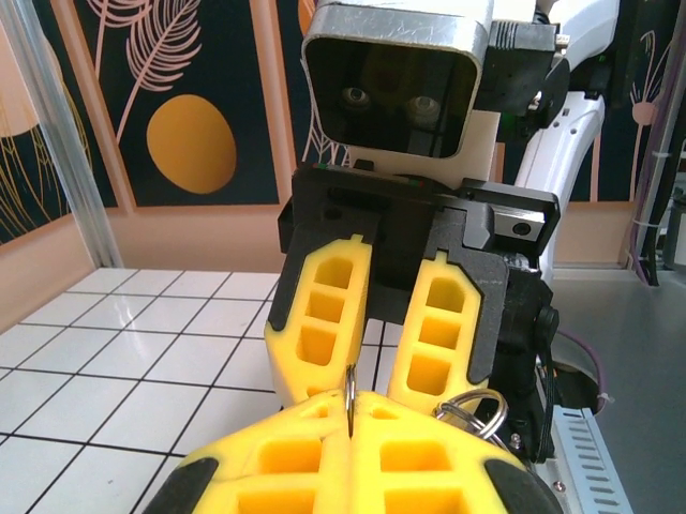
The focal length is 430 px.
Depth of the spot at (474, 170) from the viewer? 152 millimetres.
I want to know how far the spot at (249, 304) is from the camera. 690 millimetres.
Check which of the spot at (381, 457) and the spot at (481, 172) is farther from the camera. The spot at (481, 172).
